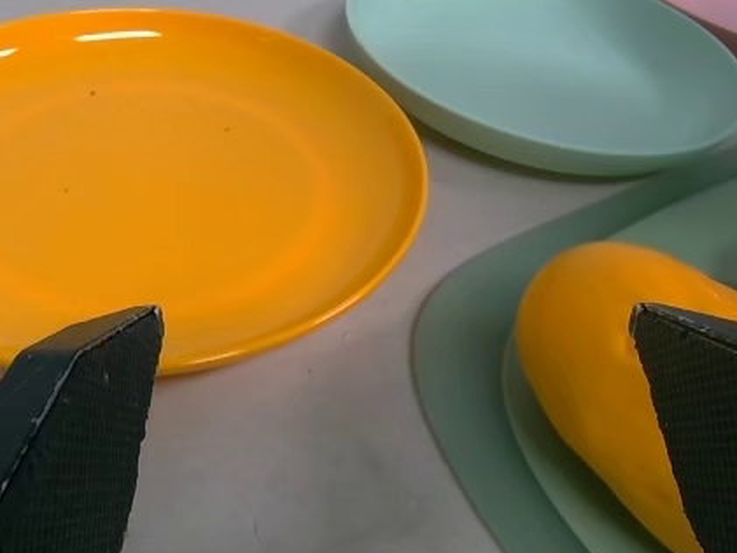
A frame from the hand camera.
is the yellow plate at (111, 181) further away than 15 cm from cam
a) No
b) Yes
b
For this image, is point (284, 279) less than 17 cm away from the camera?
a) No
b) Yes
a
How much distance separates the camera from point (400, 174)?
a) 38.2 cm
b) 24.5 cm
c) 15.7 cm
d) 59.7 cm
b
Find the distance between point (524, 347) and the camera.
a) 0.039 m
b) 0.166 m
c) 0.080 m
b
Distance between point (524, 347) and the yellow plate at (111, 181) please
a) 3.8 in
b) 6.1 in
b
